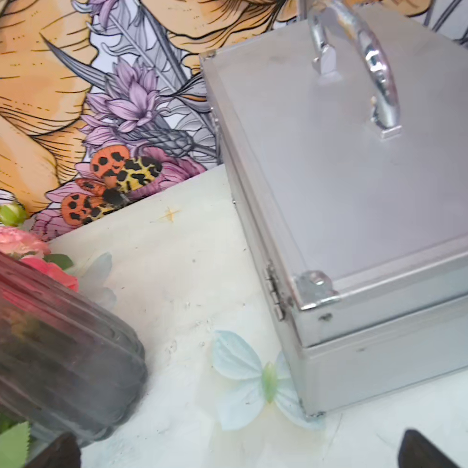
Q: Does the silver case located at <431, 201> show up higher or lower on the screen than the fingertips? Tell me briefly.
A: In the shot, the silver case located at <431, 201> appears higher than the fingertips.
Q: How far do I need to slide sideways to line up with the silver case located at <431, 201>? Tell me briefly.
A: 3.3 inches to the right, approximately.
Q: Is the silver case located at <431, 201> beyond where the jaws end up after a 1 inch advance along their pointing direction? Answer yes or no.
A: yes
